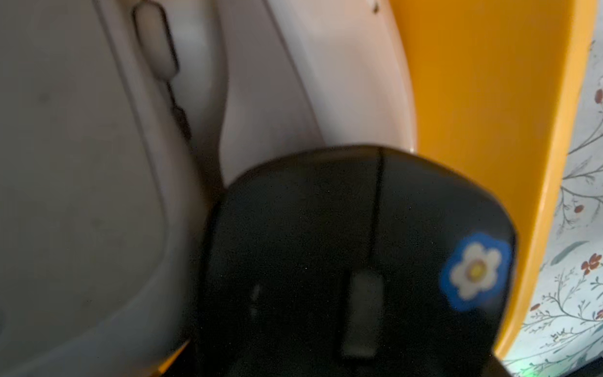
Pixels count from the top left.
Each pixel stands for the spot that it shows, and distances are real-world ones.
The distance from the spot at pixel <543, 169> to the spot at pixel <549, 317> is 240 millimetres.
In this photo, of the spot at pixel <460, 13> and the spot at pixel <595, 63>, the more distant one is the spot at pixel <595, 63>.
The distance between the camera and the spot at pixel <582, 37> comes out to 50 millimetres.
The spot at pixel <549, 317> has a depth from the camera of 240 millimetres.
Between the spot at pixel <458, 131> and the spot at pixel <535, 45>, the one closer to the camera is the spot at pixel <535, 45>.
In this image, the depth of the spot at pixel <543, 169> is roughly 64 millimetres.
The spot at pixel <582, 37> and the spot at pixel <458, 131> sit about 32 millimetres from each other.
